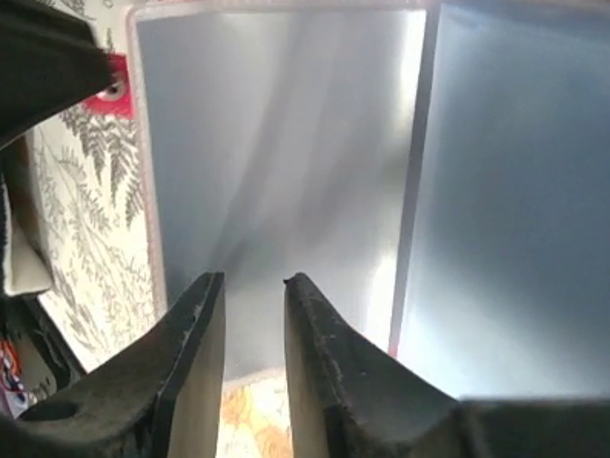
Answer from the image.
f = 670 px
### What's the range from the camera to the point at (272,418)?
Its depth is about 24.2 centimetres.

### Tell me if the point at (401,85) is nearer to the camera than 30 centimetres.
Yep

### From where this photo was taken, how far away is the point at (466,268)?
I'd estimate 15.1 centimetres.

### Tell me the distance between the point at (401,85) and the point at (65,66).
Just about 9.5 centimetres.

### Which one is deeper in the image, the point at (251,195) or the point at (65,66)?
The point at (65,66).

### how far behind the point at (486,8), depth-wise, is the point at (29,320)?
Roughly 28.3 centimetres.

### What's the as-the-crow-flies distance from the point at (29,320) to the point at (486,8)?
Roughly 36.5 centimetres.

